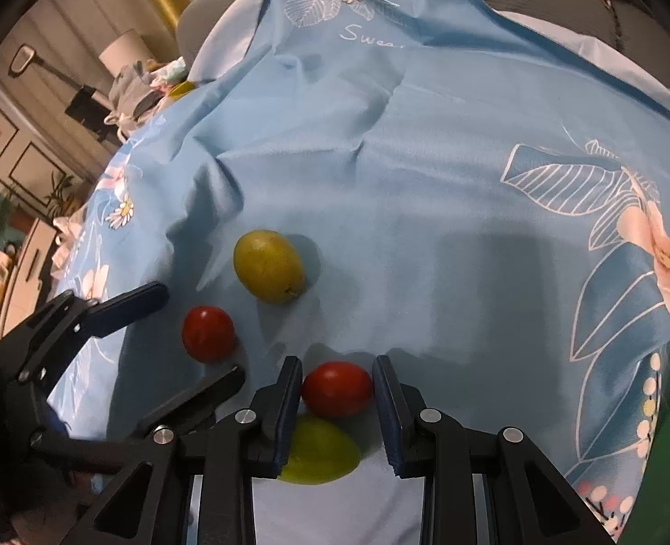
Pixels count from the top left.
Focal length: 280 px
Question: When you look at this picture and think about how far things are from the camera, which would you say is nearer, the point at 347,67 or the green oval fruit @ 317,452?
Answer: green oval fruit @ 317,452

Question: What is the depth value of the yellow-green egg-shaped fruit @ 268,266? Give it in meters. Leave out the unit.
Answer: 0.133

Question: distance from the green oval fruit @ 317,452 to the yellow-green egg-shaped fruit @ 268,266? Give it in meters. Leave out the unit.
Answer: 0.087

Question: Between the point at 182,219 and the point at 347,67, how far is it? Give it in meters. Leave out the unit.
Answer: 0.192

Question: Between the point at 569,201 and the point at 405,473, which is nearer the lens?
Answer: point at 405,473

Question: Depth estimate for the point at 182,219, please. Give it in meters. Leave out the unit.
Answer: 0.165

